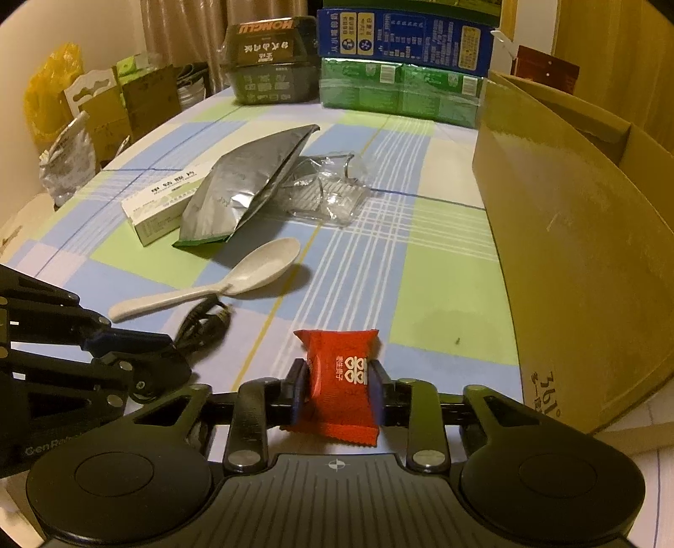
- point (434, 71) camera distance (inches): 14.8
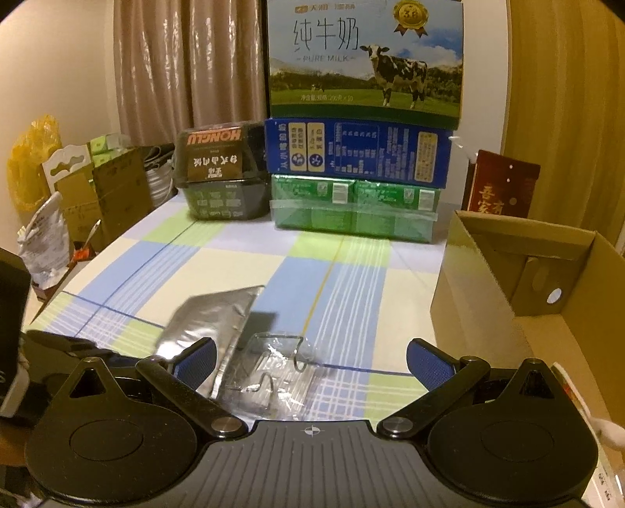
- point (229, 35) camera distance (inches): 40.6
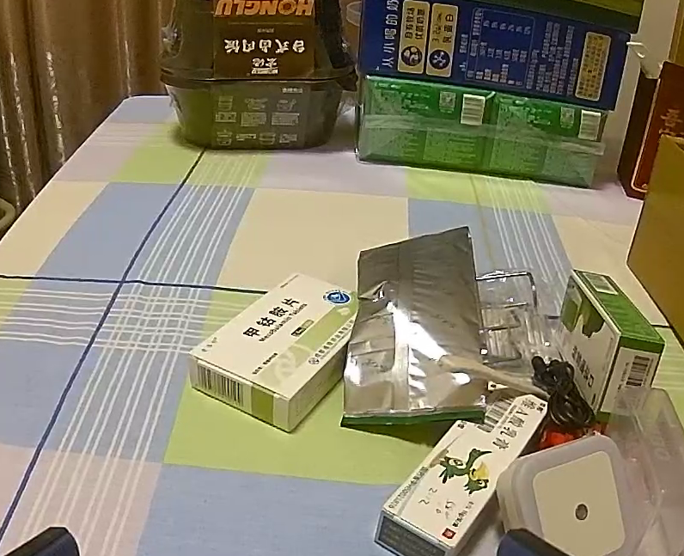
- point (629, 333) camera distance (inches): 12.2
